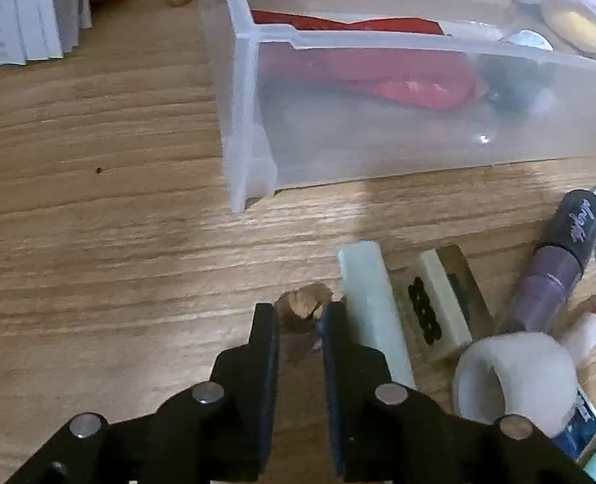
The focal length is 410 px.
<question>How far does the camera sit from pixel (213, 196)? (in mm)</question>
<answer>About 159 millimetres.</answer>
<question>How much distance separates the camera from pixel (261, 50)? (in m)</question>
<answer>About 0.094 metres.</answer>
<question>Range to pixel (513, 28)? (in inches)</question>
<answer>About 10.6 inches.</answer>
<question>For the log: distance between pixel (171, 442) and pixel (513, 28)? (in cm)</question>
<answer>About 36.0 centimetres.</answer>
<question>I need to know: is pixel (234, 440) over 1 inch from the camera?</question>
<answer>Yes.</answer>
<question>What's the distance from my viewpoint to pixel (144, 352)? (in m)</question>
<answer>About 0.123 metres.</answer>
